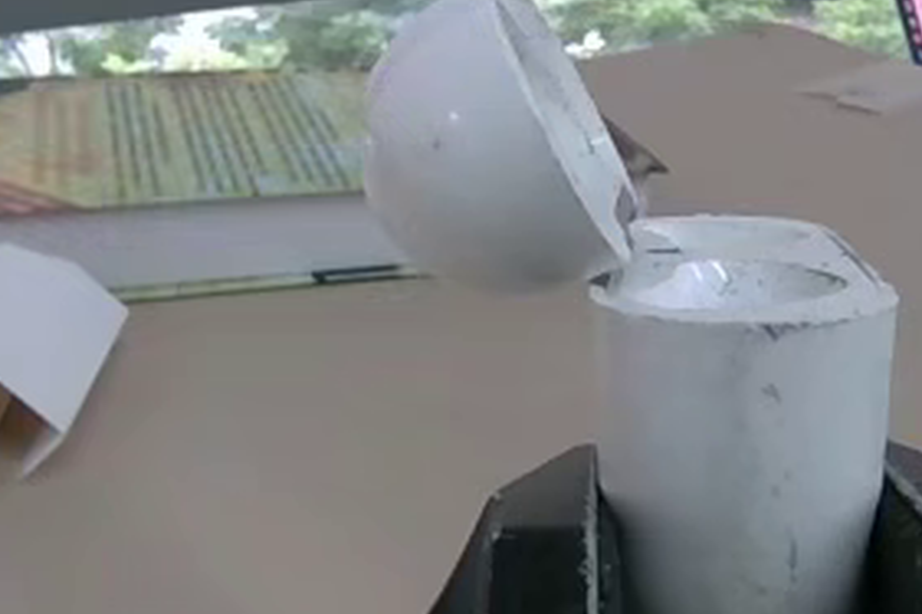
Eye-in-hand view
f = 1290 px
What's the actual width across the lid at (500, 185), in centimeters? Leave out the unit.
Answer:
1.7
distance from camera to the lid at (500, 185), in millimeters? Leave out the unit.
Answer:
88
